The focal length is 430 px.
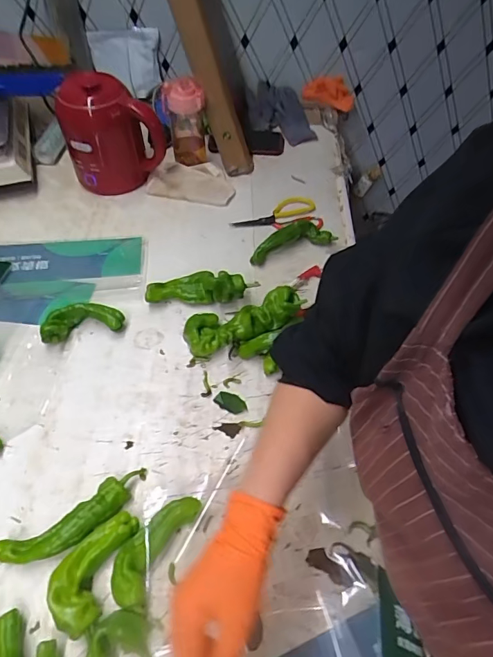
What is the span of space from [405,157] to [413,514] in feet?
3.808

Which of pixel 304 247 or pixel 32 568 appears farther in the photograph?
pixel 304 247

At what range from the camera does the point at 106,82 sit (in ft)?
2.617

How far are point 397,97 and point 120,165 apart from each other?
2.313 feet

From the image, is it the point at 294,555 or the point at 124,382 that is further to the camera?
the point at 124,382

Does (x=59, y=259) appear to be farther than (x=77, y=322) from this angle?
Yes

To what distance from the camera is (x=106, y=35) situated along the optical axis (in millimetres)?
959

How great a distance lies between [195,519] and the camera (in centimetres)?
51.6

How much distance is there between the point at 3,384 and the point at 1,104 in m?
0.668

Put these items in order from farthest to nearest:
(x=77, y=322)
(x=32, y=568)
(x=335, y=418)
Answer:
(x=77, y=322) > (x=32, y=568) > (x=335, y=418)

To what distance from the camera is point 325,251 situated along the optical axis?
805mm

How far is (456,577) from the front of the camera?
9.44 inches

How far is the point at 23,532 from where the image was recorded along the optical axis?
0.517m

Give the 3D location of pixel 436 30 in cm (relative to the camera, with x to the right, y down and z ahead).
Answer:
(41.5, -65.2, 94.2)

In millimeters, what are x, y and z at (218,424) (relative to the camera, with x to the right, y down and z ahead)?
(-39, 135, 607)

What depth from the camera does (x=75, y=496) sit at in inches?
21.35

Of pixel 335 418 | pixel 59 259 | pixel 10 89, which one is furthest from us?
pixel 10 89

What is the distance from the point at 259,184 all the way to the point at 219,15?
1.154 ft

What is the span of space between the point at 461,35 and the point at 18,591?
1.289 meters

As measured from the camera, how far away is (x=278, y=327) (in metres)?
0.671

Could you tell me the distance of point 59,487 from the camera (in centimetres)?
54.7

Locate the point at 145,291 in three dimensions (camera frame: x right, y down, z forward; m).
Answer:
(-0.171, -0.062, 0.725)

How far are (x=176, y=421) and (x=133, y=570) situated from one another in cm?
19.3
